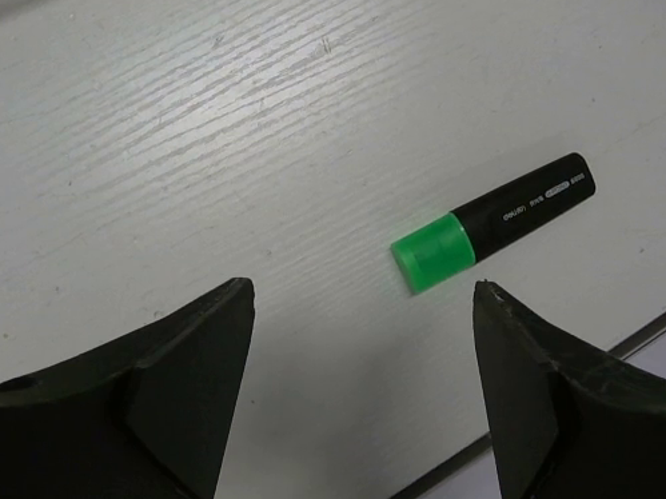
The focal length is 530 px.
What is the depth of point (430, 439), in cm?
25.8
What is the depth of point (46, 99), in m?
0.22
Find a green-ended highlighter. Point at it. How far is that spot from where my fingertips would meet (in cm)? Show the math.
Where the fingertips would meet: pixel (360, 292), depth ≈ 14.9 cm
Green-ended highlighter: pixel (503, 215), depth ≈ 24.5 cm
Forward = object depth − fingertip depth = 24.5 − 14.9 = 9.6 cm
Right of the fingertips ≈ 6.3 cm
Down from the fingertips ≈ -2.5 cm
Straight-line distance = √(forward² + right² + down²) = √(9.6² + 6.3² + (-2.5)²) = 11.8 cm
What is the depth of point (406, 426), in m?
0.26
